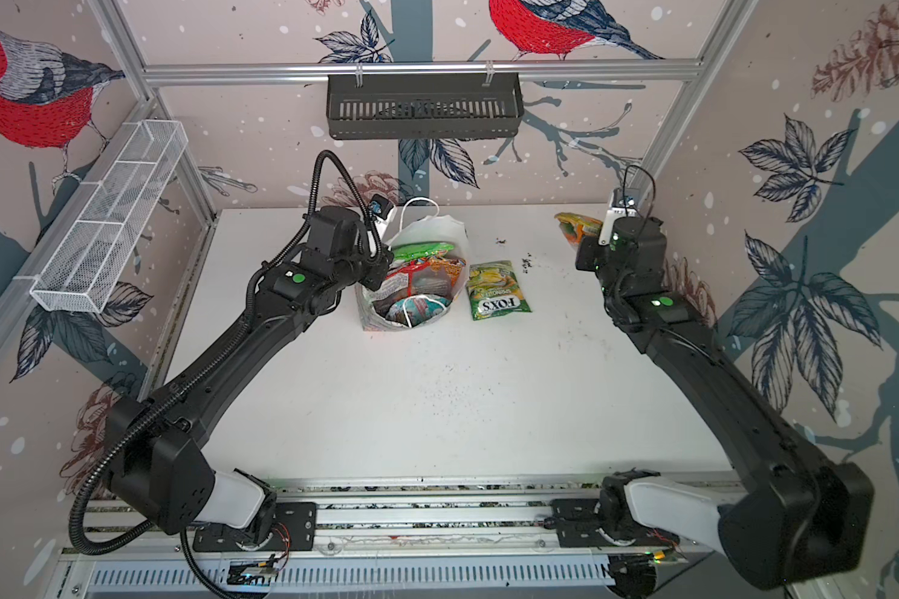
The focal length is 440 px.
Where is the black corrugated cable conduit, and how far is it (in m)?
(305, 222), 0.600 m
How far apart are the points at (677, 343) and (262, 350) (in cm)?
52.0
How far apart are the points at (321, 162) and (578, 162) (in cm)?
82.2
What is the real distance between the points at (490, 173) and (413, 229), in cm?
44.1
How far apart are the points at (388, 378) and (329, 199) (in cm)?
55.2
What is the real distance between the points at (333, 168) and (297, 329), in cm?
23.7
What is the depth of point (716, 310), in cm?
92.9
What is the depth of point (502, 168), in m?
1.185
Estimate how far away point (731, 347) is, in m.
0.884
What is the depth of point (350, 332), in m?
0.990
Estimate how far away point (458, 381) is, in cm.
91.9
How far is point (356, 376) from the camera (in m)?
0.935
